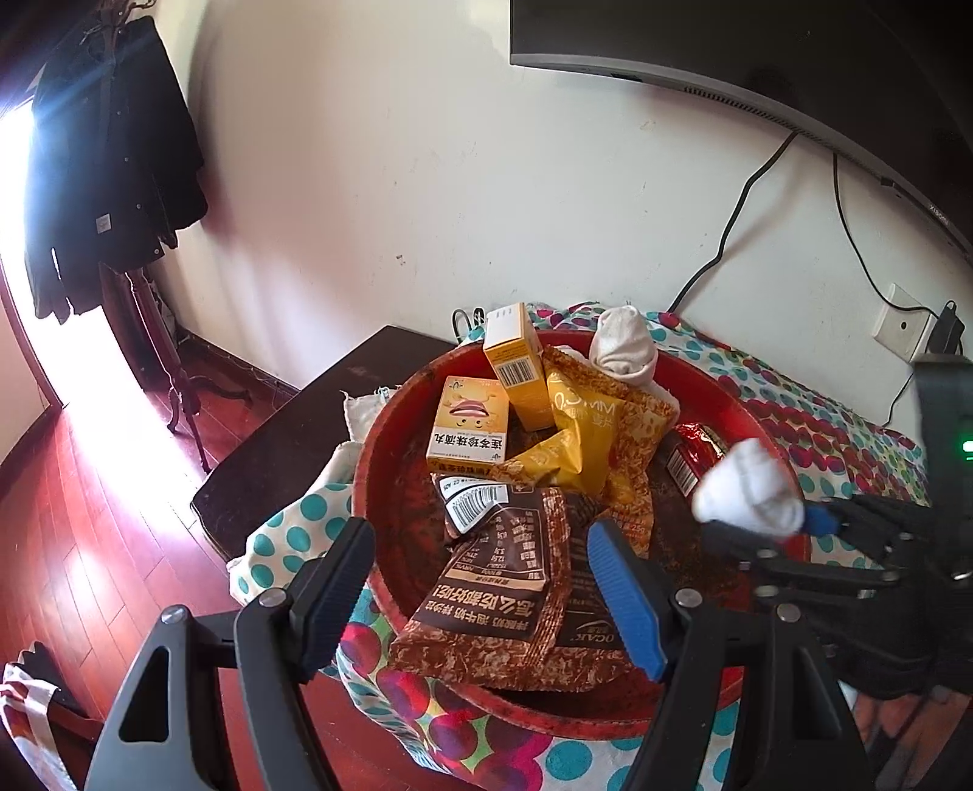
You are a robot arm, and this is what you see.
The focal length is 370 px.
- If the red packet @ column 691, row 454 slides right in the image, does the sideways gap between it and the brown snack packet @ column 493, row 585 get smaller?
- no
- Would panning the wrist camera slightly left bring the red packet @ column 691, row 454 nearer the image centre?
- no
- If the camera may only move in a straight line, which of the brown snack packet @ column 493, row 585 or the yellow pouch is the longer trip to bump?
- the yellow pouch
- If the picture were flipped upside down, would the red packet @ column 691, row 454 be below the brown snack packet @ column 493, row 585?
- yes
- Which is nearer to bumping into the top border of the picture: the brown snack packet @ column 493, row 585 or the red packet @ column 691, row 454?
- the red packet
